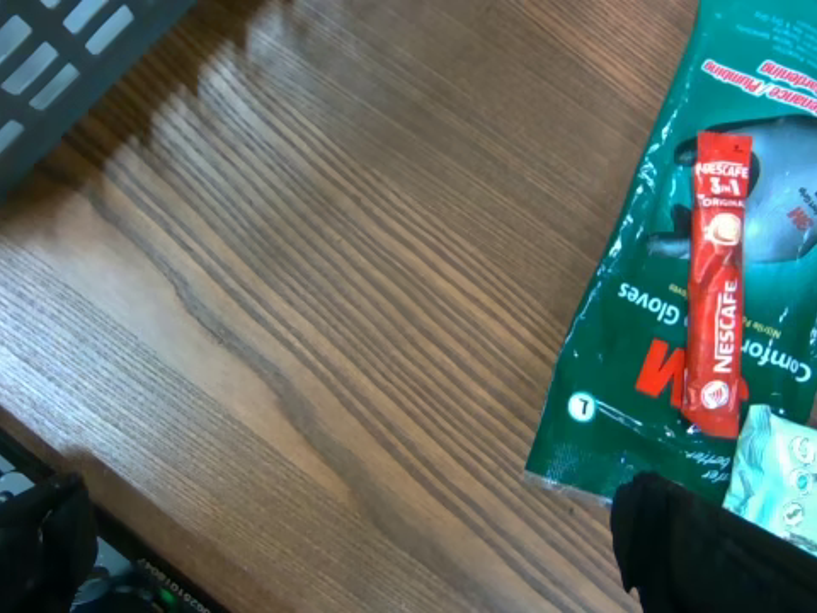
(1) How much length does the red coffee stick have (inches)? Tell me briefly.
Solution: 6.1 inches.
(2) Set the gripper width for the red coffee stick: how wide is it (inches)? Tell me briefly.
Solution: It's about 1.0 inches across.
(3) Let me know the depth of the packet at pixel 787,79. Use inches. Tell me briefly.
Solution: Depth: 11.3 inches.
